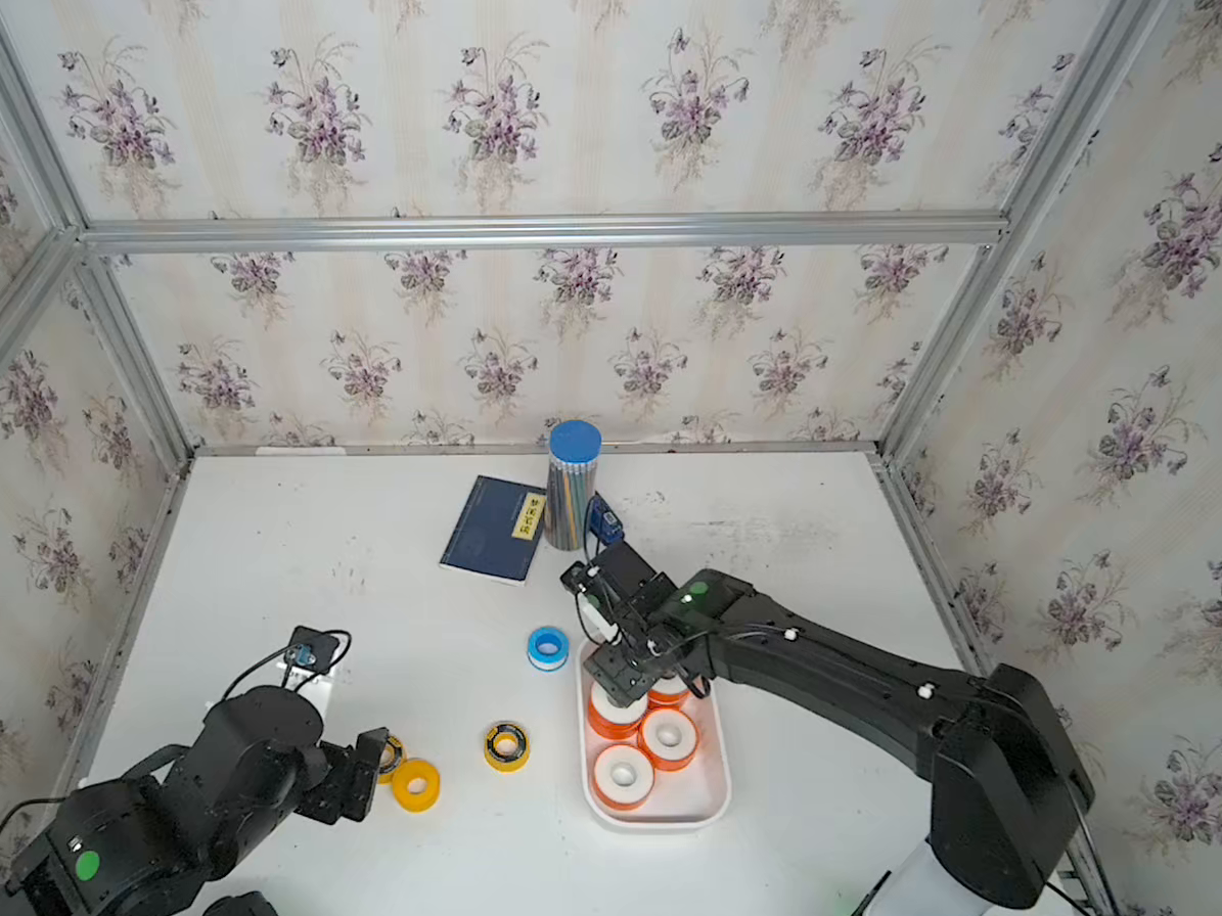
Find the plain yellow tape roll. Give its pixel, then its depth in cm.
(415, 784), 88.3 cm
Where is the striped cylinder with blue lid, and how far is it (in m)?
(575, 445), 0.973 m
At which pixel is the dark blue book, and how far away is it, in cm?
(496, 536), 110.7 cm
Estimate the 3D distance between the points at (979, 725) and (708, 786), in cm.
41.6
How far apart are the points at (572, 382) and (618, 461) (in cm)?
15.8
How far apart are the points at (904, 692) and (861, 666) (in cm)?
3.5
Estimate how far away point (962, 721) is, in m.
0.463
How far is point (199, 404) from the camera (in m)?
1.198
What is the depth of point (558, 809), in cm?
86.4
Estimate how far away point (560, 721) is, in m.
0.919
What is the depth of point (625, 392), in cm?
120.4
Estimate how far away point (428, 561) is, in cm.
108.8
